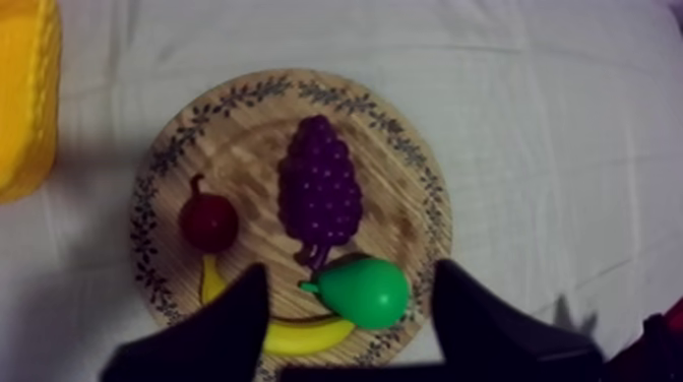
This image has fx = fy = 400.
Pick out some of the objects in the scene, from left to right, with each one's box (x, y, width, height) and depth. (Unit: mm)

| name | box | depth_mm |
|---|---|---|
| yellow plastic basket | [0, 0, 61, 203] | 296 |
| round wooden plate | [130, 69, 321, 312] | 362 |
| red toy cherry | [179, 174, 60, 79] | 314 |
| yellow toy banana | [201, 255, 154, 101] | 331 |
| purple toy grapes | [278, 115, 85, 155] | 334 |
| green toy pear | [300, 257, 109, 72] | 337 |

